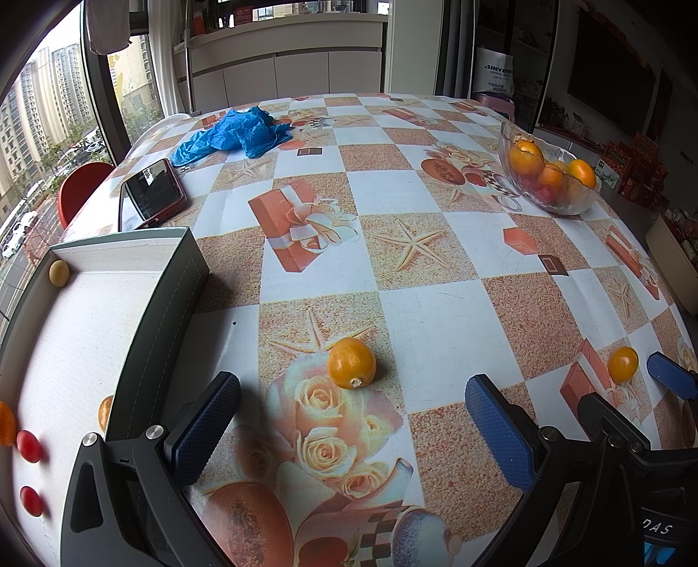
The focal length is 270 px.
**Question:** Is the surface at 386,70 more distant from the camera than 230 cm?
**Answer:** no

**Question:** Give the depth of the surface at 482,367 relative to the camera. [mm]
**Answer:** About 117 mm from the camera.

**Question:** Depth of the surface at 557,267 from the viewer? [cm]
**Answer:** 16 cm from the camera.

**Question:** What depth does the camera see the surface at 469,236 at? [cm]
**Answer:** It's roughly 17 cm from the lens.

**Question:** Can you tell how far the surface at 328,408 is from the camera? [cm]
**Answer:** It's about 11 cm away.

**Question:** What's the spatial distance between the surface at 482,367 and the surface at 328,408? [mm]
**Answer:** That's roughly 75 mm.

